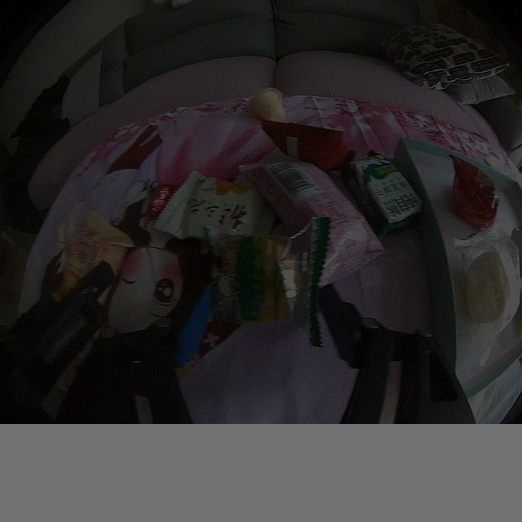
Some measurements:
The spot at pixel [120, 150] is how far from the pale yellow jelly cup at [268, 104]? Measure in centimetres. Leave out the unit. 23.4
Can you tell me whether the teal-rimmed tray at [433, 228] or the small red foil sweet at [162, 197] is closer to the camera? teal-rimmed tray
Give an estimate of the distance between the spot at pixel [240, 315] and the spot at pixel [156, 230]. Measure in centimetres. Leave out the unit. 11.1
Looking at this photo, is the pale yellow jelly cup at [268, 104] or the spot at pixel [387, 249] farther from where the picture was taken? pale yellow jelly cup at [268, 104]
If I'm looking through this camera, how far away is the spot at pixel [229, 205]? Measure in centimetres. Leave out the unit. 14.3
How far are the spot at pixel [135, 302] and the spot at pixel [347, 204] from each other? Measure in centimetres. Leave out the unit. 17.3
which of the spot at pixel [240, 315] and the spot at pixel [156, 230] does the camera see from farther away spot at pixel [156, 230]
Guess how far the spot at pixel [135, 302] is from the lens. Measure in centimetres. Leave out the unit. 12.9
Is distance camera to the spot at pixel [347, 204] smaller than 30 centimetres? yes
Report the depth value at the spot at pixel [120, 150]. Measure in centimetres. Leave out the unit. 23.8
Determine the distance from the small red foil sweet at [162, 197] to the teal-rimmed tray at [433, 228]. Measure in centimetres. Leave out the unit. 22.0
